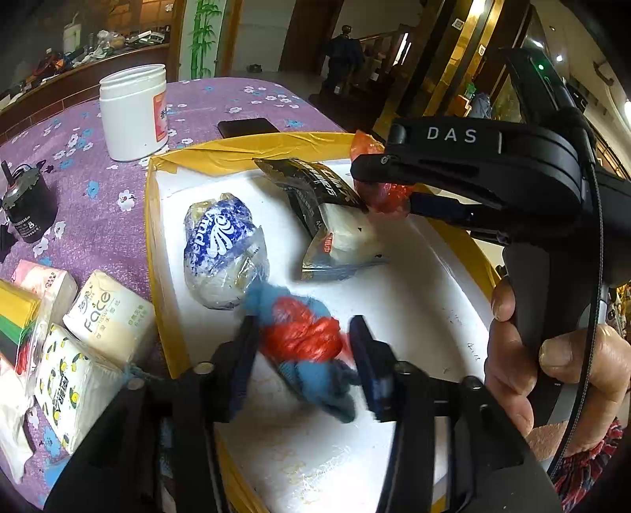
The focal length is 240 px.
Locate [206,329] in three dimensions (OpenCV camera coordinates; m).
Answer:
(-0.058, 0.042, 0.133)

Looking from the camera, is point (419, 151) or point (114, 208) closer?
point (419, 151)

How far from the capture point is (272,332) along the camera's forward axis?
0.125 meters

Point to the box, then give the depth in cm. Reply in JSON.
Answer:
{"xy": [252, 152], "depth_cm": 20.1}

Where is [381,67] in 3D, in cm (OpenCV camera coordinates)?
(114.8, -277.8, 258.3)

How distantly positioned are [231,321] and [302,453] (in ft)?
0.294

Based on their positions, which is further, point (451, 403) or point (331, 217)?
point (331, 217)

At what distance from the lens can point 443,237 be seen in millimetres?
201

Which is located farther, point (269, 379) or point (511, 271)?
point (269, 379)

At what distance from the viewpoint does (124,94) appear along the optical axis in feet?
0.501

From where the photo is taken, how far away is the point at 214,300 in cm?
13.4

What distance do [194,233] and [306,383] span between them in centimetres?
10.8

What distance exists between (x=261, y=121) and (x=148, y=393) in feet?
1.175

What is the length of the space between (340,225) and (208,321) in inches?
3.94

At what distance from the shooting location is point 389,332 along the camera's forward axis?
0.157 meters

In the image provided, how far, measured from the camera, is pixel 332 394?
0.101 metres

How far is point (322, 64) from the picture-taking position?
3.637 meters

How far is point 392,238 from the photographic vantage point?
0.211m
